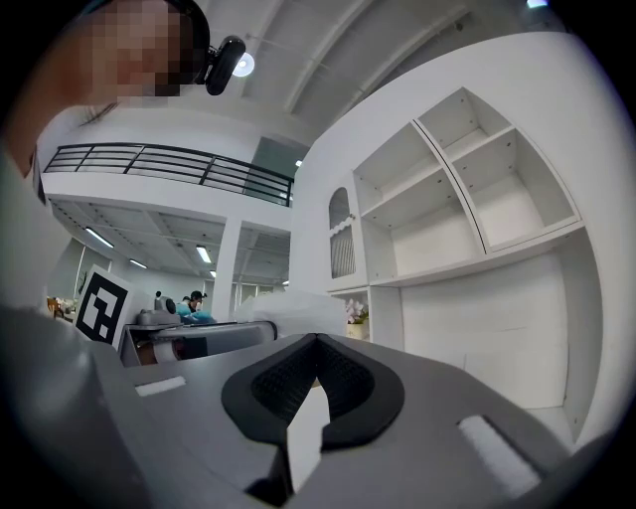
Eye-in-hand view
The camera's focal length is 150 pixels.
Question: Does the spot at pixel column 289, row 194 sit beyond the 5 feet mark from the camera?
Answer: yes

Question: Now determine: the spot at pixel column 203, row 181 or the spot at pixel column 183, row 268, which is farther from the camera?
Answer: the spot at pixel column 183, row 268

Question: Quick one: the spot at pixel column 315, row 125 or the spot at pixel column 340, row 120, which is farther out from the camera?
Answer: the spot at pixel column 315, row 125

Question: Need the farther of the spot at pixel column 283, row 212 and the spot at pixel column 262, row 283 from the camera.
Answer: the spot at pixel column 262, row 283

